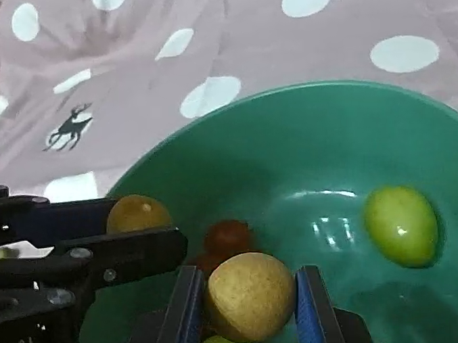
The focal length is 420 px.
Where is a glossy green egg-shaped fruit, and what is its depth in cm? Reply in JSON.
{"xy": [401, 226], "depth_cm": 20.3}
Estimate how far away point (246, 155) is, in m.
0.266
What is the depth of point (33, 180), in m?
0.421
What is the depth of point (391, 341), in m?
0.186
